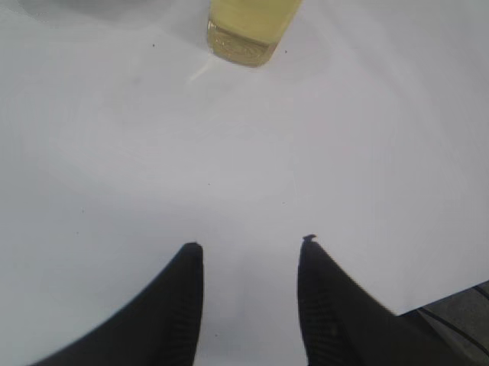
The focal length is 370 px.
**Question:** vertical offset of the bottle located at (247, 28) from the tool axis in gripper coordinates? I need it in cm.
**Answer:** up: 7 cm

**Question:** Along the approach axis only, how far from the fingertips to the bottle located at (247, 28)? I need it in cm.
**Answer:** 20 cm

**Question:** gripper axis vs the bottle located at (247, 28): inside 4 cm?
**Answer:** no

